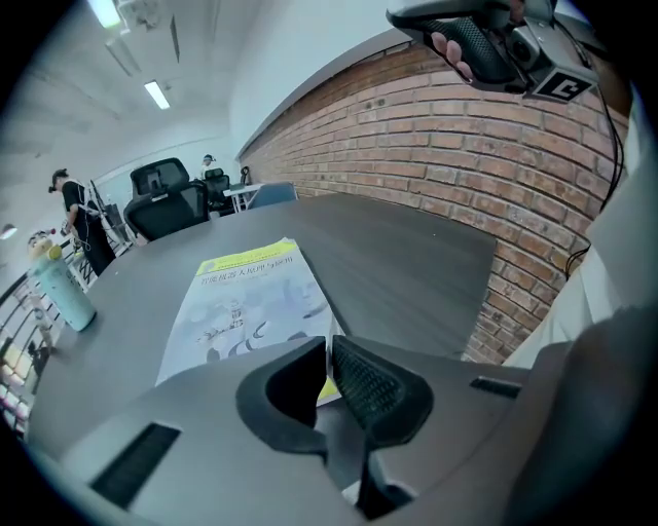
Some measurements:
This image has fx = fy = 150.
- Find any table. Give the pixel, then the depth in inches. Don't guess: give 'N/A' if it isn't shown.
- 411,267, 9.9 inches
- Locate the book and estimate the distance from the camera (inches). Don't guess: give 'N/A' if it isn't shown.
- 253,308, 6.8 inches
